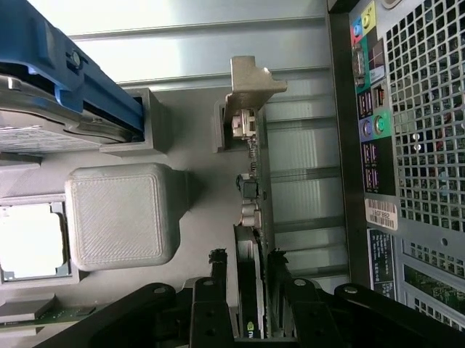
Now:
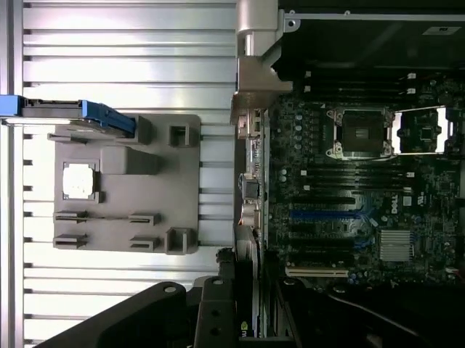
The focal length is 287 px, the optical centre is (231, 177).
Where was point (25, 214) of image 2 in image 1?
out of view
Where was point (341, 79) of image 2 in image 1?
out of view
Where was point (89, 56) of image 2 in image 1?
out of view
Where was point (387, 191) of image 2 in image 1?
out of view
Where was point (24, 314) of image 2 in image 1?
out of view
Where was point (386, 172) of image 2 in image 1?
out of view
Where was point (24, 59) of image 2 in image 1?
out of view
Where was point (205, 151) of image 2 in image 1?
[278, 155]
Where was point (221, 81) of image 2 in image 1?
[295, 20]
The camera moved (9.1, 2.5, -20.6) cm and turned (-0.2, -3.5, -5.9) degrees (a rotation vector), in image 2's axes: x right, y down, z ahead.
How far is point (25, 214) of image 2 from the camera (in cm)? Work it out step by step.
Match in image 1: out of view, so can't triangulate
Depth by eye ≈ 44.2 cm
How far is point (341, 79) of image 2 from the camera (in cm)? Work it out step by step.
Match in image 1: out of view, so can't triangulate
Depth by eye ≈ 40.2 cm
